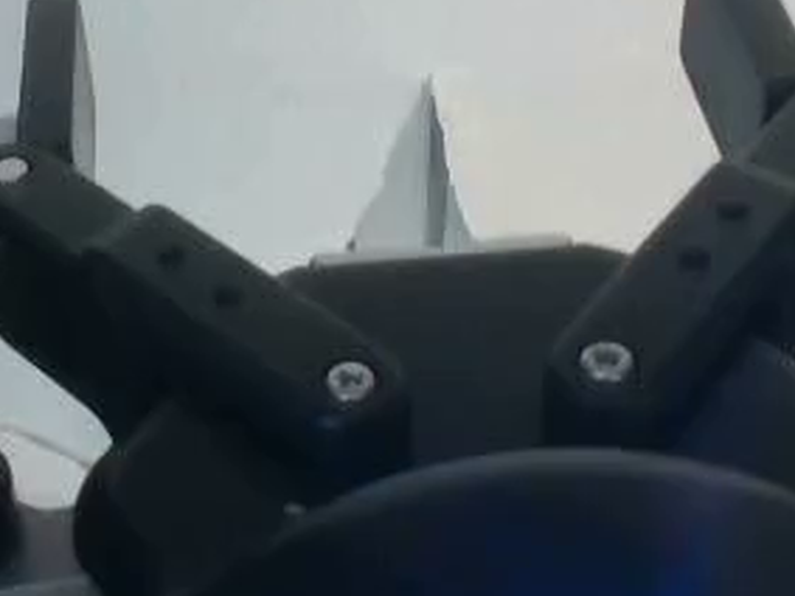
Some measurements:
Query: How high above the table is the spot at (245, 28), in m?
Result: 0.000 m.
